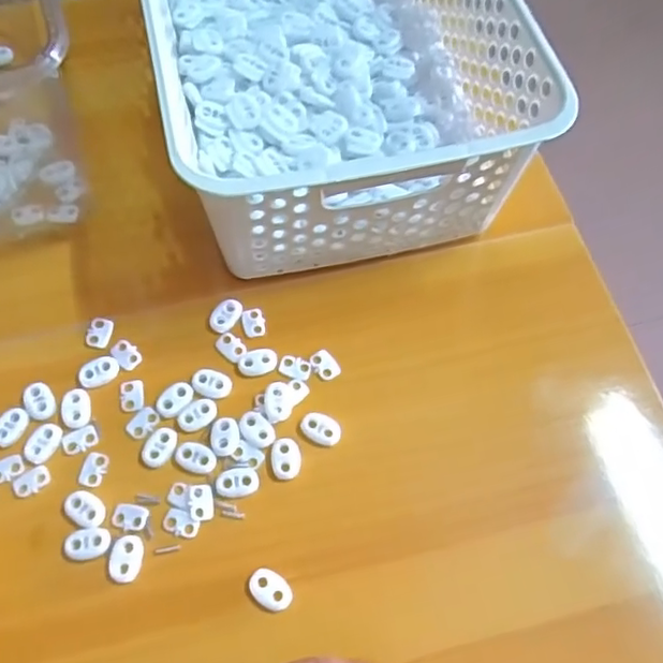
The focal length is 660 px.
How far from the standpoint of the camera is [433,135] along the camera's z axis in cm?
41.2

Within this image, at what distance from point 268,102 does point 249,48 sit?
0.169ft

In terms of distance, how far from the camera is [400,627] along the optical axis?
1.131ft

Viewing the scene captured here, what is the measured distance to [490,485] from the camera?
0.366 m

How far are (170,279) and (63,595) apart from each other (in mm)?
189

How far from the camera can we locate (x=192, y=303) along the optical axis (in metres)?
0.408

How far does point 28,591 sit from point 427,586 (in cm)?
20.5

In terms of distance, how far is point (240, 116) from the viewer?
39.6cm

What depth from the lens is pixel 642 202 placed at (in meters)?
1.549

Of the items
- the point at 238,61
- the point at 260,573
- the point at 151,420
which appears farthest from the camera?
the point at 238,61

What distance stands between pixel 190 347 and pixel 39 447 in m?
0.098

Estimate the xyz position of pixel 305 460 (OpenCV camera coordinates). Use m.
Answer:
(-0.014, 0.071, 0.362)

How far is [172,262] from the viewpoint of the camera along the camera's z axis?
422 mm

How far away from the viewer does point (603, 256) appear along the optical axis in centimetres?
163.8

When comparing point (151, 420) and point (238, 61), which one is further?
point (238, 61)

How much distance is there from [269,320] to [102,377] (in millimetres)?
102

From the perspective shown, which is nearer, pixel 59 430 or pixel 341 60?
pixel 59 430

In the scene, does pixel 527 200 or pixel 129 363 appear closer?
pixel 129 363

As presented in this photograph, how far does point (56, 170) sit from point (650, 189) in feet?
4.983

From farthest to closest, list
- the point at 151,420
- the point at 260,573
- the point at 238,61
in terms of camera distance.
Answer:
the point at 238,61 → the point at 151,420 → the point at 260,573

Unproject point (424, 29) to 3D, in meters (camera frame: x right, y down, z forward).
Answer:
(0.064, -0.207, 0.452)

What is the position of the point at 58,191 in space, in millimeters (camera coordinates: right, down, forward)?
(-174, -89, 422)

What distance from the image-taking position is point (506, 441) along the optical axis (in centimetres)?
37.3
